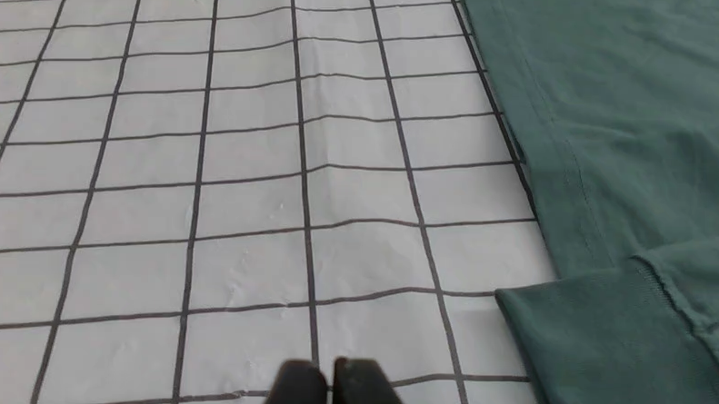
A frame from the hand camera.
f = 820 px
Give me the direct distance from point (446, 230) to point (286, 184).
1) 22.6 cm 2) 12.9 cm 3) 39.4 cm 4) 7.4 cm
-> 4
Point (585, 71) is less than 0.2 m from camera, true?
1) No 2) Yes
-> 1
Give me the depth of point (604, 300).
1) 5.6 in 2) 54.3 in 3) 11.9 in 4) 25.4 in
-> 3
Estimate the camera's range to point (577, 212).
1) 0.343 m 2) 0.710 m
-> 1
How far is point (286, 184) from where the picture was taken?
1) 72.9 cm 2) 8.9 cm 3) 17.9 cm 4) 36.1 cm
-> 4
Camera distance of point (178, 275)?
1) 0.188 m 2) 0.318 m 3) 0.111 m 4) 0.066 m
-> 2
